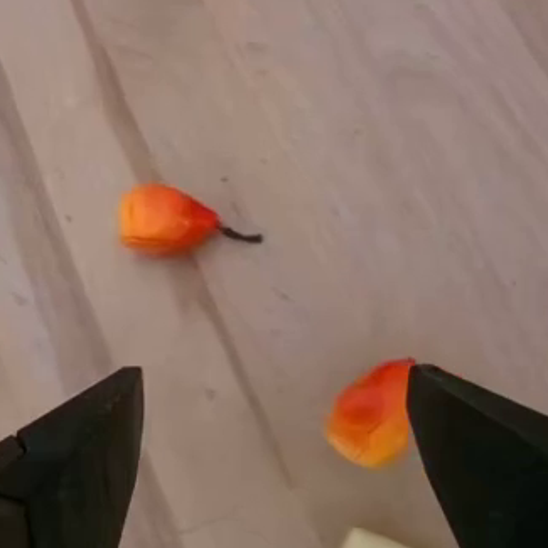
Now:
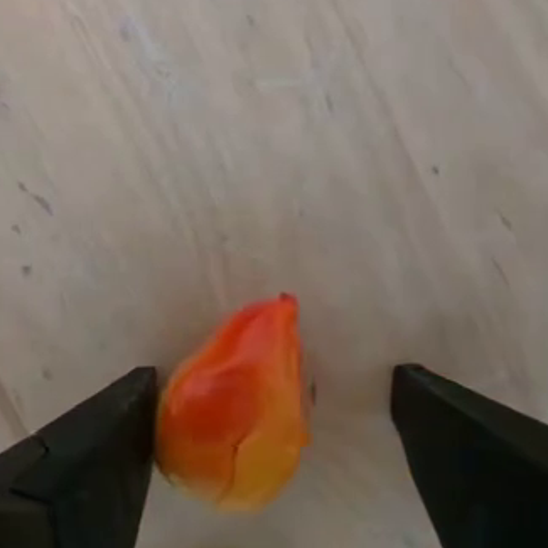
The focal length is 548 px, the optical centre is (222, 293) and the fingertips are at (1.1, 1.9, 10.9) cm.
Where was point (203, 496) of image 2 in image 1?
[351, 452]
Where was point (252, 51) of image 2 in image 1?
[405, 220]
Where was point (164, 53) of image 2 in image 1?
[356, 220]
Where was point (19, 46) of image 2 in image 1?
[278, 217]
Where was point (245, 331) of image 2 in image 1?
[385, 372]
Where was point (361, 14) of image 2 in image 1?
[468, 198]
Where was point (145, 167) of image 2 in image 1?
[342, 279]
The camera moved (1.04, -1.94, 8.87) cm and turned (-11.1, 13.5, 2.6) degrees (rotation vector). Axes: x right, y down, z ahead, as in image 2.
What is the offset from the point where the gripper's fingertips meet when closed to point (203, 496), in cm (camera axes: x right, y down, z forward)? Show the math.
In image 1: (351, 452)
Lens distortion: small
Corrected for the turn = (351, 452) rotated by (11.1, -13.5, -2.6) degrees = (221, 336)
Parallax in y = 336 - 496 = -160 px
Pixels from centre = 336 - 293 = 43 px
Depth = (focal length · move down - pixels from centre · move ahead) / parallax = (548 · (-1.94) - 43 · 8.87) / (-160) = (-1063.12 - 381.41) / (-160) = -1444.53 / (-160) = 9.0 cm
Right of the camera = (x - centre x) · depth / focal length = (203 - 222) · 9.0 / 548 = -0.3 cm
Down from the camera = (y - centre y) · depth / focal length = (496 - 293) · 9.0 / 548 = 3.3 cm
From the fingertips = (right, down, depth) - fingertips = (-0.3, 3.3, 9.0) - (1.1, 1.9, 10.9) = (-1.4, 1.4, -1.9) cm
Between the fingers? yes
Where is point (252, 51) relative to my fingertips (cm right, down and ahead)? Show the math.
In image 1: (405, 220)
Lens distortion: small
Corrected for the turn = (405, 220) rotated by (11.1, -13.5, -2.6) degrees = (269, 108)
Parallax in y = 108 - 51 = 57 px
Pixels from centre = 108 - 293 = -185 px
Depth = (focal length · move down - pixels from centre · move ahead) / parallax = (548 · (-1.94) - (-185) · 8.87) / 57 = (-1063.12 - (-1640.95)) / 57 = 577.83 / 57 = 10.1 cm
Right of the camera = (x - centre x) · depth / focal length = (252 - 222) · 10.1 / 548 = 0.6 cm
Down from the camera = (y - centre y) · depth / focal length = (51 - 293) · 10.1 / 548 = -4.5 cm
From the fingertips = (right, down, depth) - fingertips = (0.6, -4.5, 10.1) - (1.1, 1.9, 10.9) = (-0.5, -6.4, -0.8) cm
Between the fingers? no
